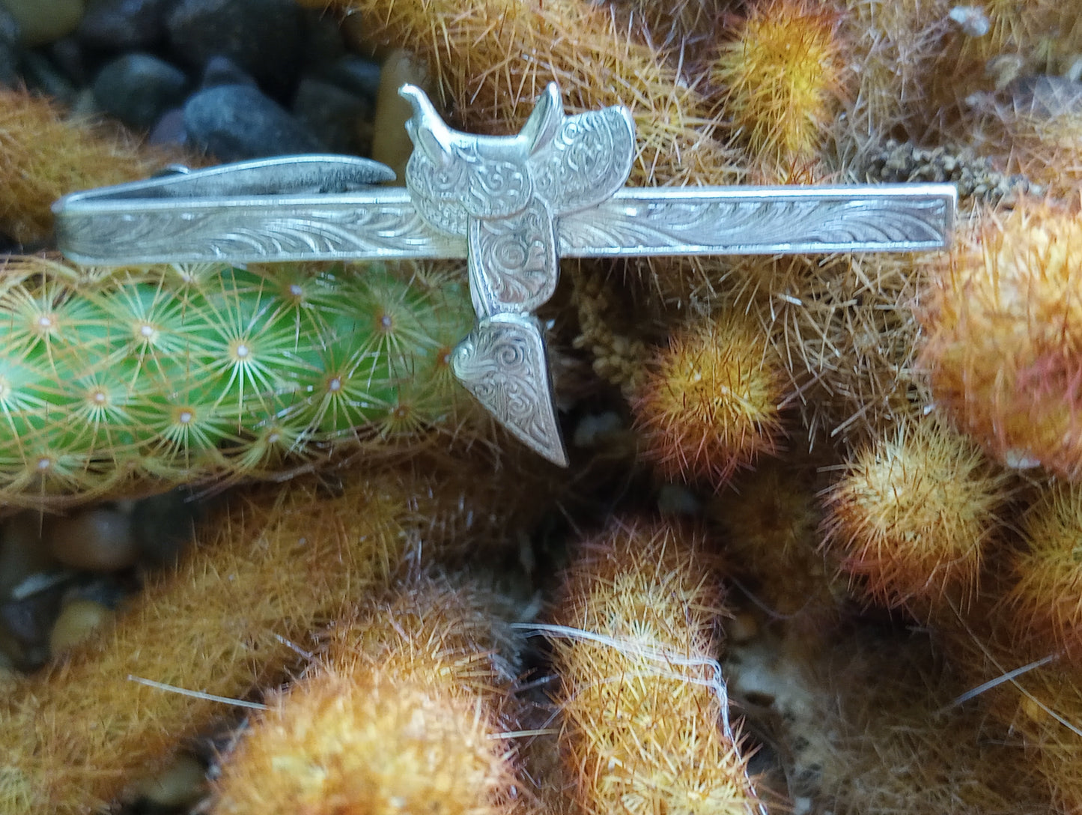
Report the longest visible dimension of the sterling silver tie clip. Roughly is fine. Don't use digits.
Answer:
sixty-five millimetres
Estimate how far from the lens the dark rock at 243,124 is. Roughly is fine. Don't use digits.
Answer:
ninety-three millimetres
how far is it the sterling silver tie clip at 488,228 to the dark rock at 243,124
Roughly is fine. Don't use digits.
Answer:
twenty-eight millimetres
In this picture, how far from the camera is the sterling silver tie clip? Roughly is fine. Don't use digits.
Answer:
seventy-nine millimetres
